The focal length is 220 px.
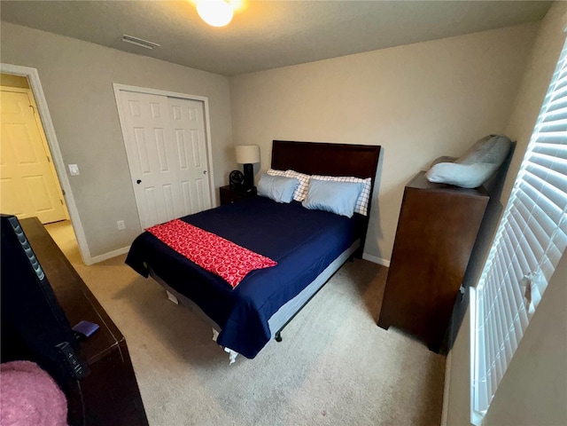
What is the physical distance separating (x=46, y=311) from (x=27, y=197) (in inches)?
177

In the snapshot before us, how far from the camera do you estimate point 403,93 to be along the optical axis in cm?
220

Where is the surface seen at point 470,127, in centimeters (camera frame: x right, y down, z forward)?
(164, -75, 197)

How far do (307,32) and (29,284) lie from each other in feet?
7.65

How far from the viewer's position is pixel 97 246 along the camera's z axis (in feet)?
8.63

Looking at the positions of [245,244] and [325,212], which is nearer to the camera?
[245,244]

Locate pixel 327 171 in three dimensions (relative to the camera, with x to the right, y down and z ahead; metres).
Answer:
(0.55, -0.52, 2.80)

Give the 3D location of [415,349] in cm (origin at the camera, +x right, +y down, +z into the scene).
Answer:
(97, 100, 164)

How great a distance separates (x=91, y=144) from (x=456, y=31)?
11.7 ft

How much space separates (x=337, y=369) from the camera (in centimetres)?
150

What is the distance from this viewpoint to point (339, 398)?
1.33 meters

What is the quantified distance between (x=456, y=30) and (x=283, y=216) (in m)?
2.10

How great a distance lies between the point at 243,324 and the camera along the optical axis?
4.27 feet

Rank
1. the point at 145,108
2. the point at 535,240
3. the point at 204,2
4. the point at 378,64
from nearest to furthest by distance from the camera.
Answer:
1. the point at 535,240
2. the point at 204,2
3. the point at 378,64
4. the point at 145,108

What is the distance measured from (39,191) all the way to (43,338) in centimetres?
450

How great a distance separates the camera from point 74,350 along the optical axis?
63 cm

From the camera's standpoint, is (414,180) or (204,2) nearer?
(204,2)

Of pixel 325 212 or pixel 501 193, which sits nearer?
pixel 501 193

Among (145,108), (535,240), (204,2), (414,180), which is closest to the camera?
(535,240)

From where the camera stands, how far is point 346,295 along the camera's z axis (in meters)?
2.17

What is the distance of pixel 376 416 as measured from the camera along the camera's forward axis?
1.25 meters

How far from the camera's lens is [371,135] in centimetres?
247

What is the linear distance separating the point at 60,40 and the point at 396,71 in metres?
3.16
